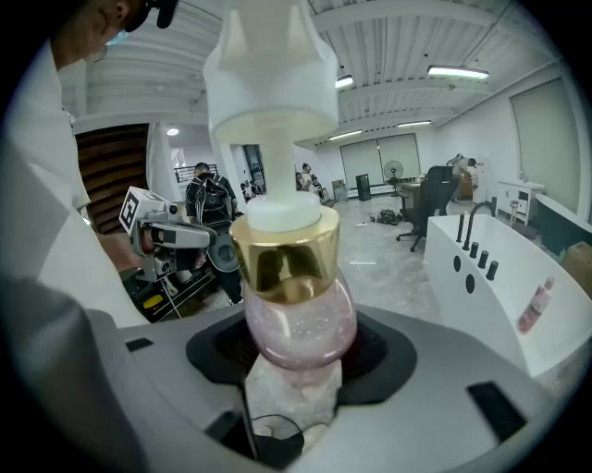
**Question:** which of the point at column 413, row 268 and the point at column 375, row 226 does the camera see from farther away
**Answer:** the point at column 375, row 226

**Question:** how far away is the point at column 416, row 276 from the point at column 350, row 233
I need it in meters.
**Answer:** about 1.57 metres

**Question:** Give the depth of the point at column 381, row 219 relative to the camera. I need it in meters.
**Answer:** about 2.69 metres

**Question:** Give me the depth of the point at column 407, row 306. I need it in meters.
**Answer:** about 0.94 metres

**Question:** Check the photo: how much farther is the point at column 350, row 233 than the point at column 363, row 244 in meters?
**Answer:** about 0.52 metres

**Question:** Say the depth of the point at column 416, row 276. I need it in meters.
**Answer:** about 1.17 metres

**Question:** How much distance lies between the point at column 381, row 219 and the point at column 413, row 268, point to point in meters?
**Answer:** about 1.63 metres

